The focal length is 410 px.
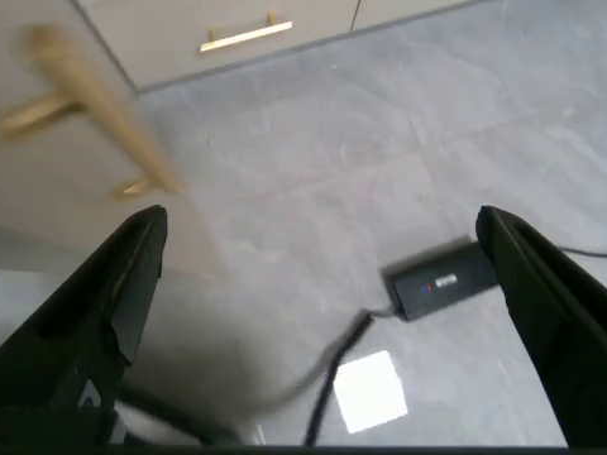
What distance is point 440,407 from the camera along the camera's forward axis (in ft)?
2.59

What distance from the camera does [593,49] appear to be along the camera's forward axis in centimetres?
93.1

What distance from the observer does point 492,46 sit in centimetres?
93.0

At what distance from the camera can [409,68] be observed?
0.91 metres

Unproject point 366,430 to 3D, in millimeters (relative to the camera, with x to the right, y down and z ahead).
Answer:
(116, 378, 775)

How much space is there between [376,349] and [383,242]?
0.21m

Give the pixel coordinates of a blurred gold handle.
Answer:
(96, 110)

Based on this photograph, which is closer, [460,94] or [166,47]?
[166,47]

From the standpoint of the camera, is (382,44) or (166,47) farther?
(382,44)

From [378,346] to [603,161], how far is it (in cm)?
61.6

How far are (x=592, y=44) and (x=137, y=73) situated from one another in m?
0.97

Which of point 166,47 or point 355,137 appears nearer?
point 166,47

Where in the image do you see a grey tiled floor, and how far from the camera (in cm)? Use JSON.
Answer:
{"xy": [398, 127], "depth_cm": 88.1}

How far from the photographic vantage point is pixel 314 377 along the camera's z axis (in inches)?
30.98

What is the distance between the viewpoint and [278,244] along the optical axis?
82.3 cm

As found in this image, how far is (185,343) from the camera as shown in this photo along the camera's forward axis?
78.1 centimetres

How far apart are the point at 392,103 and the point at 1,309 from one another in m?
0.88

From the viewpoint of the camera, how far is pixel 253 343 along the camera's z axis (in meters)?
0.79

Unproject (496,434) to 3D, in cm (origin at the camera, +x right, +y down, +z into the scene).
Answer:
(36.2, 38.9, 78.5)

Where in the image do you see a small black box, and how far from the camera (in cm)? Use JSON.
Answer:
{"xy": [440, 278], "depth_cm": 79.5}
